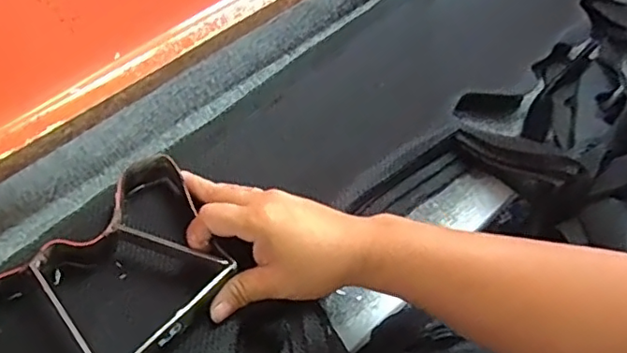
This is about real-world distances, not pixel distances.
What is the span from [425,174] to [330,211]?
158mm

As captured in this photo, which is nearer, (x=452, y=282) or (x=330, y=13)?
(x=452, y=282)

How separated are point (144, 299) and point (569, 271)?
27.9cm

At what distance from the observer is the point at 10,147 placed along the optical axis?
418 mm

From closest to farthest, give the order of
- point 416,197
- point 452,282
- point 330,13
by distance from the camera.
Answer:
point 452,282 → point 416,197 → point 330,13

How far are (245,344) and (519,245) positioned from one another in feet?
0.658

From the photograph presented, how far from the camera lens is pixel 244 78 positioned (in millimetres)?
620

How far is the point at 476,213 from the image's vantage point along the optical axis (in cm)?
55.4

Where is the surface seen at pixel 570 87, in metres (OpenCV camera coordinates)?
(0.246, -0.084, 0.636)

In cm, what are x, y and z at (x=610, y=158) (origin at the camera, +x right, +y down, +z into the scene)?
(23.6, -1.2, 52.6)

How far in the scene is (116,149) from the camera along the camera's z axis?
1.763ft

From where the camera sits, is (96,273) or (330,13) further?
(330,13)

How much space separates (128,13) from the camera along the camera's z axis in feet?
1.528

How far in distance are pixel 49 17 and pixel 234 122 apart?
0.190m

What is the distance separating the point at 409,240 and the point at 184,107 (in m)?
0.286

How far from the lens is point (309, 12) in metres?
0.696

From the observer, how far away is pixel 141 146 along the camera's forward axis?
544mm

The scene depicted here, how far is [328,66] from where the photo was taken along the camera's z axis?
1.983 ft

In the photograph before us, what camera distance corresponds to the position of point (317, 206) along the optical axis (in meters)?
0.421

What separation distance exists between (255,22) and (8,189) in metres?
0.273

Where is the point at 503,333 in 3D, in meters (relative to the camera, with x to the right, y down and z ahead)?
(0.116, 0.100, 0.384)

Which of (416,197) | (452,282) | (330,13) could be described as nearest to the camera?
(452,282)

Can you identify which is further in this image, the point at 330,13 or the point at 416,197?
the point at 330,13
